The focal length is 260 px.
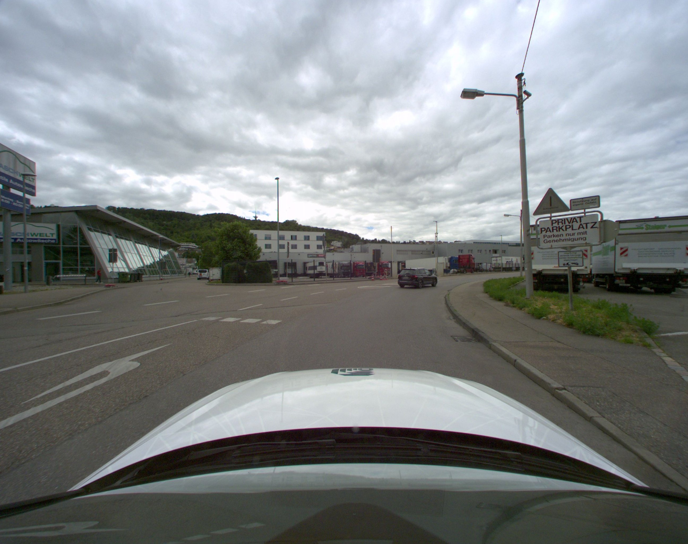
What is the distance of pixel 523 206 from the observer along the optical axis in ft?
32.1

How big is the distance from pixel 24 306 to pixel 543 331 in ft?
57.5

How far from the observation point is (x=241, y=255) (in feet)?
120

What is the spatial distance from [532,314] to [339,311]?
19.7 ft

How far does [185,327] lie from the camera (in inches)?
262

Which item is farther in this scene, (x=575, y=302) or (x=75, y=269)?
(x=75, y=269)

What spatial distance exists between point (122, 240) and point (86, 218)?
30.1 ft

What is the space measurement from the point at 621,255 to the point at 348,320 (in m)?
14.3

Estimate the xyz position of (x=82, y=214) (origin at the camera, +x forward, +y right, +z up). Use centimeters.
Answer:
(3140, -3246, 670)

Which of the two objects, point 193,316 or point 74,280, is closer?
point 193,316

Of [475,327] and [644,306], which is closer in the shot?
[475,327]

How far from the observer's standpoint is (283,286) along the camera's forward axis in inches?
791

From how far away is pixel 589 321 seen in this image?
18.1 ft

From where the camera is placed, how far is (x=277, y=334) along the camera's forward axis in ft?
20.0

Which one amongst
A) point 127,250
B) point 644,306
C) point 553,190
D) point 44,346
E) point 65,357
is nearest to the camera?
point 65,357

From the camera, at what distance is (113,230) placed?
3972 centimetres

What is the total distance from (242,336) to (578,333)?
24.0 feet

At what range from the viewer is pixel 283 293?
15457mm

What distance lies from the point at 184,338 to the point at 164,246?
75235 mm

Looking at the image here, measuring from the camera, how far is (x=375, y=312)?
9330 mm

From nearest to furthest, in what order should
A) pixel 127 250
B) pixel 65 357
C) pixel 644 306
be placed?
pixel 65 357 < pixel 644 306 < pixel 127 250

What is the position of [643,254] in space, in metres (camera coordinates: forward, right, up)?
(12.14, 13.88, 0.76)

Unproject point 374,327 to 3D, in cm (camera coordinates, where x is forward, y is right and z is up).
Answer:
(701, 70, -154)
